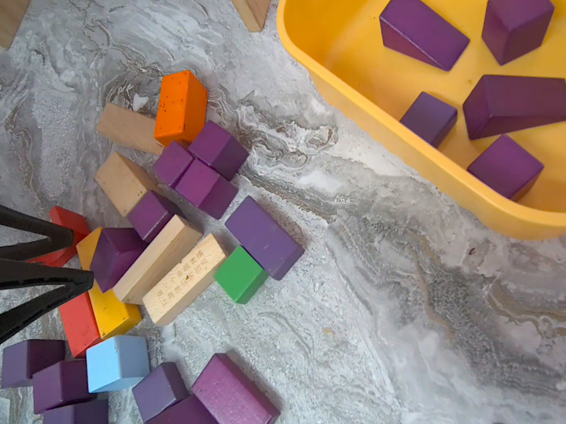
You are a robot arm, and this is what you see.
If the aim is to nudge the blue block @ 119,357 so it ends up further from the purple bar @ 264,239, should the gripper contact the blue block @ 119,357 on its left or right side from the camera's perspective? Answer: right
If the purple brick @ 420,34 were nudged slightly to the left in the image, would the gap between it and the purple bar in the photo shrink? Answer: yes
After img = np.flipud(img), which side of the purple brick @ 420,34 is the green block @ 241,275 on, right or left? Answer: left
